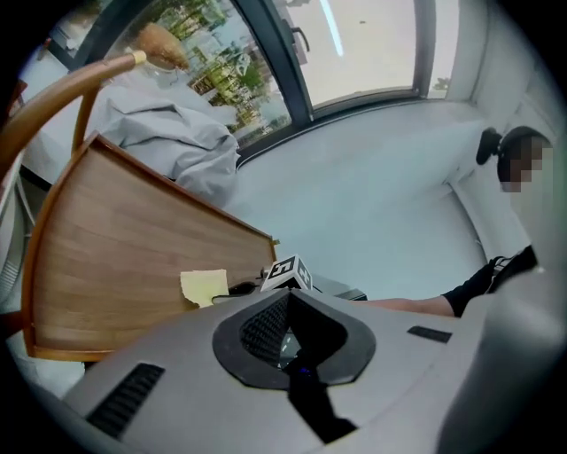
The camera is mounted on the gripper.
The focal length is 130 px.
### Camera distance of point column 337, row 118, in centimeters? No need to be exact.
Point column 337, row 118 sits about 53 centimeters away.

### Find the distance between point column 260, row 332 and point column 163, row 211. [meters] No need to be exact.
Approximately 0.27 meters.

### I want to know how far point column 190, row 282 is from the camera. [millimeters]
205 millimeters, roughly.

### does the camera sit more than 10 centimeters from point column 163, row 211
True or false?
True.

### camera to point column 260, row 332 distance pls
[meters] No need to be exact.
About 0.07 meters from the camera.

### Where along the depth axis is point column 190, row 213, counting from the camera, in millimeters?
The camera is 263 millimeters from point column 190, row 213.

